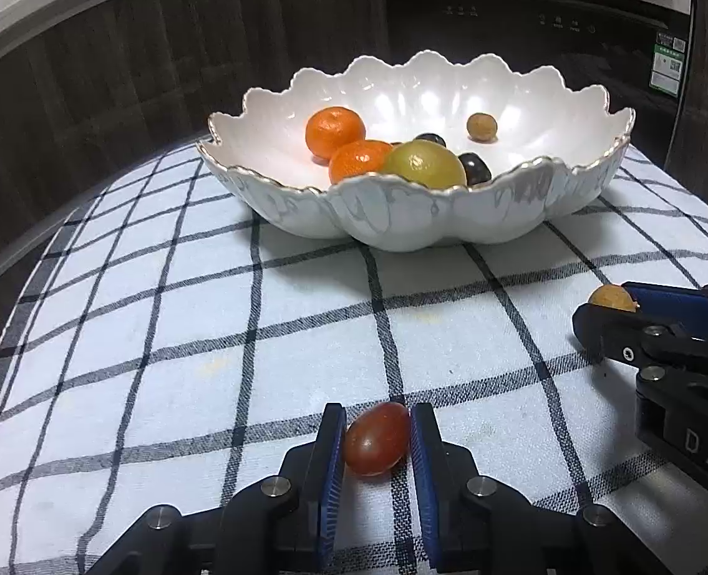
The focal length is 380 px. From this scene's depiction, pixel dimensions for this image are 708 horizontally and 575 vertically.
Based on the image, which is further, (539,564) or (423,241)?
(423,241)

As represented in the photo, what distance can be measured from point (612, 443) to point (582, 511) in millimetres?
71

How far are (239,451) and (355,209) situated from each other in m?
0.103

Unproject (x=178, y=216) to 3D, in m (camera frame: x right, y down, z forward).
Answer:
(-0.139, -0.057, 0.278)

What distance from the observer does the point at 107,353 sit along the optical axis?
0.179 meters

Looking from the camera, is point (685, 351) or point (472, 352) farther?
point (472, 352)

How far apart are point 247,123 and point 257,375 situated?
0.672 ft

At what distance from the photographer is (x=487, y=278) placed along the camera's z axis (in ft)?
0.606

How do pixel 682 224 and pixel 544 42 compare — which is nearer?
pixel 682 224

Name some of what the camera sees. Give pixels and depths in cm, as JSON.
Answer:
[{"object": "yellow-green fruit", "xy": [423, 163], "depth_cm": 18.1}, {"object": "red cherry tomato", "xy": [375, 440], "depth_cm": 11.0}, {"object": "white scalloped bowl", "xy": [418, 217], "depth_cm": 14.6}]

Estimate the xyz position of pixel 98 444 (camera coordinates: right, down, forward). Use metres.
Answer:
(-0.119, 0.069, 0.137)

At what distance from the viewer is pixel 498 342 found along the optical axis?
154 mm

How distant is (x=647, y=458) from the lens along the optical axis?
100 millimetres

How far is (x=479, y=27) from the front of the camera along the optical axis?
0.529 meters

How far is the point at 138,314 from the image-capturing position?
0.199 metres

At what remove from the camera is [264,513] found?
0.065 metres

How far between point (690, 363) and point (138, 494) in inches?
7.63

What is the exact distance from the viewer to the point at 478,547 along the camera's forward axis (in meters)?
0.057
